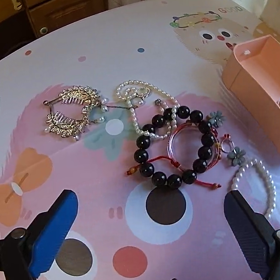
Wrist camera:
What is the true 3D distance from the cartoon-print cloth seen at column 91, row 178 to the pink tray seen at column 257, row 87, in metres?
0.221 metres
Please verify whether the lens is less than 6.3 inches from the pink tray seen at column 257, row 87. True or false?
false
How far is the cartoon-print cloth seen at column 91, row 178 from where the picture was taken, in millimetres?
205 millimetres
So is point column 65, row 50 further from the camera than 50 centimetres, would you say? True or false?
false
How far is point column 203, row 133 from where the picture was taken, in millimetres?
227 millimetres
